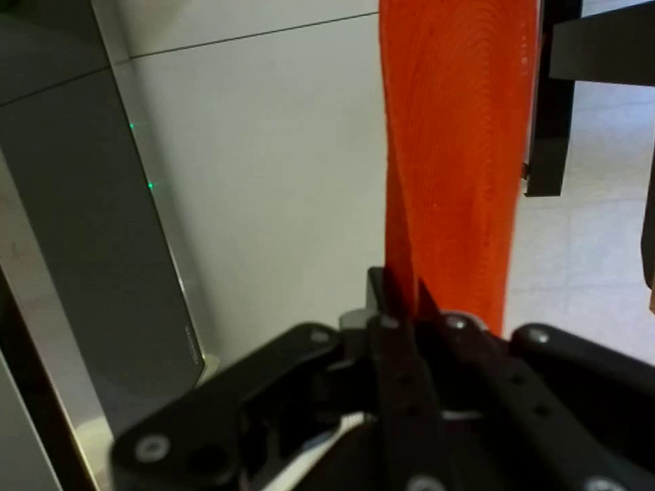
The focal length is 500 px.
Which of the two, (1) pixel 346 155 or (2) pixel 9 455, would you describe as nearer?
(2) pixel 9 455

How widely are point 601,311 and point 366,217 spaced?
3.451 feet

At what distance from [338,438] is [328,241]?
1.746 feet

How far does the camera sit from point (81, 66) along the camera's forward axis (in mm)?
469

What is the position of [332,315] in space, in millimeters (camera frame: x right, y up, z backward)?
(6, -92, -655)

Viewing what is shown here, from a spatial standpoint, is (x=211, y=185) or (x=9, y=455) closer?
(x=9, y=455)

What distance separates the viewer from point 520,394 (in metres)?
0.094

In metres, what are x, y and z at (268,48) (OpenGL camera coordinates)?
(-0.066, 0.218, -0.553)

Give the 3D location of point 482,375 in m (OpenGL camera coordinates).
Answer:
(0.030, -0.026, -0.100)

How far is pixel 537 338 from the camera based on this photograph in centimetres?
12.0

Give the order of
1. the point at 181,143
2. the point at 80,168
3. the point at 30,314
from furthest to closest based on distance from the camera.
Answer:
1. the point at 181,143
2. the point at 80,168
3. the point at 30,314

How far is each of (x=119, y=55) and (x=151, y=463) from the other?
554mm

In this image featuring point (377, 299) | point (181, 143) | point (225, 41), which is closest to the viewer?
point (377, 299)

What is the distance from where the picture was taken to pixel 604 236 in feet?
4.283

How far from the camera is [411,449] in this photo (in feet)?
0.252

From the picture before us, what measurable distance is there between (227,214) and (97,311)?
22.9 cm

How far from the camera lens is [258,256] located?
64.0cm

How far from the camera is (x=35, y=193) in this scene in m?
0.381

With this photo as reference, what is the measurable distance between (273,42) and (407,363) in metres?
0.517

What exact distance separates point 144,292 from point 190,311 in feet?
0.332

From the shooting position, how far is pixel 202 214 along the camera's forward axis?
24.79 inches

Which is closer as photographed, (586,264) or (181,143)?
(181,143)

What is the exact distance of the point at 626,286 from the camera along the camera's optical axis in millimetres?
1346
